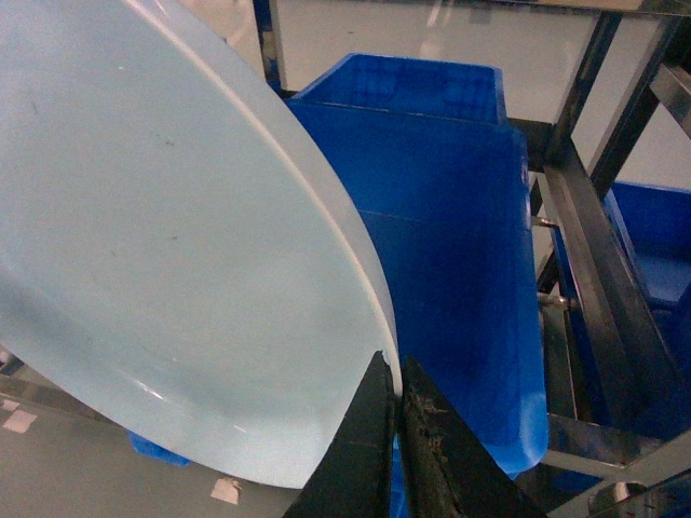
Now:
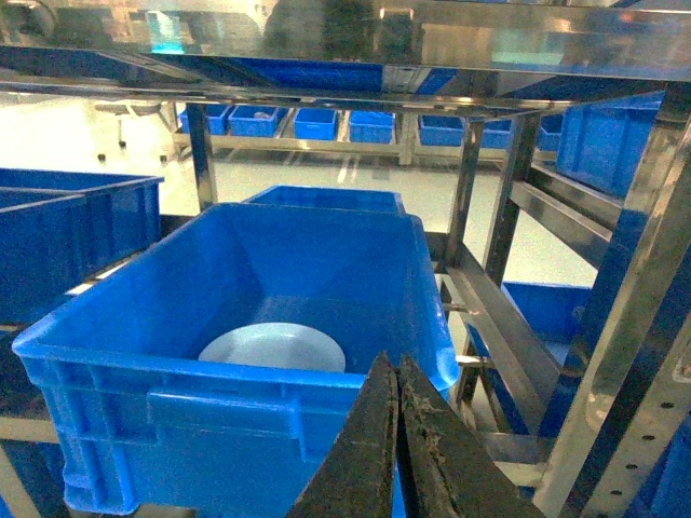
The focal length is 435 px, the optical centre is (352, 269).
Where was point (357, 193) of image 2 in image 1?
[449, 67]
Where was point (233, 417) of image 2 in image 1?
hidden
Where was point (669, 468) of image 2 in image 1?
out of view
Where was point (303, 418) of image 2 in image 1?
hidden
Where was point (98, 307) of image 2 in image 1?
hidden
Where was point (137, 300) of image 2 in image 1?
hidden
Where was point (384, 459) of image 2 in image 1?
on the gripper
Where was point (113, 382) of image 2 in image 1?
hidden
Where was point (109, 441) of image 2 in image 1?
hidden
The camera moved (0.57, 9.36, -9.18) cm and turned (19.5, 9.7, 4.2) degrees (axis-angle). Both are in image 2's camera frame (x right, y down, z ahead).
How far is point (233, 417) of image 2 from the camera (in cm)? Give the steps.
Same point in image 1: hidden, so can't triangulate
Depth ≈ 29.7 cm
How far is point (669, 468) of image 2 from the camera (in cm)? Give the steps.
Same point in image 1: out of view, so can't triangulate
Depth ≈ 56.9 cm
